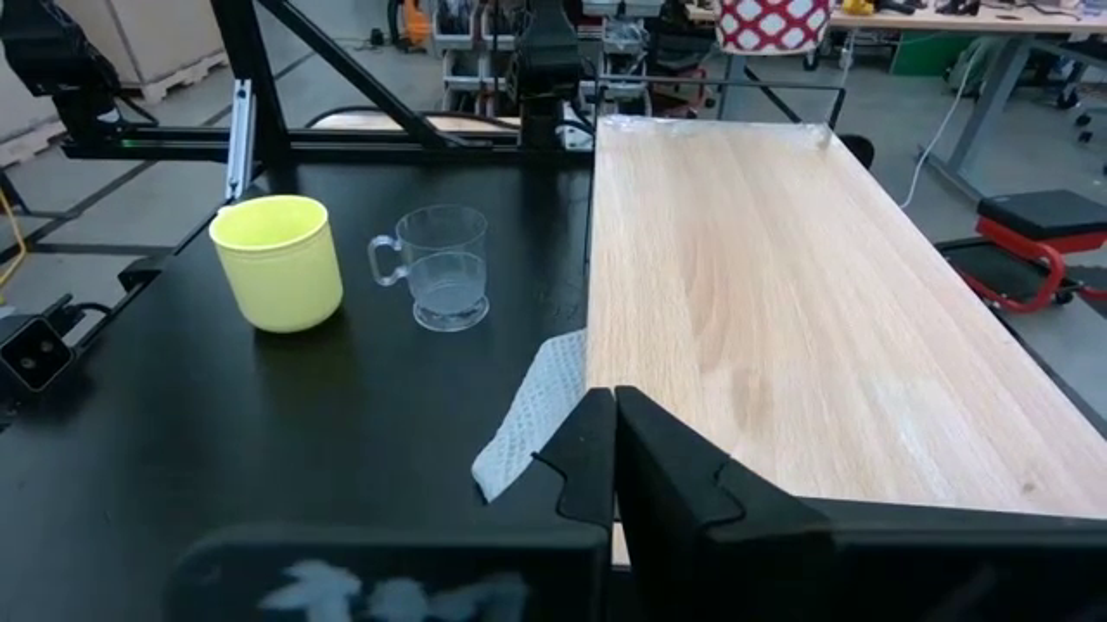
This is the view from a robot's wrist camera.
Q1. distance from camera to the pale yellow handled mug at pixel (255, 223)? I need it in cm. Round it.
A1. Close to 46 centimetres.

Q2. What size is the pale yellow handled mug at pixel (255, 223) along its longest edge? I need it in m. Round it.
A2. Estimated 0.11 metres.

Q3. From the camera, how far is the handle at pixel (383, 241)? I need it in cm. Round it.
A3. Its depth is about 45 centimetres.

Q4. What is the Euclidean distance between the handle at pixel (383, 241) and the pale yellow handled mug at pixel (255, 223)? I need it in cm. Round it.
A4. ~11 centimetres

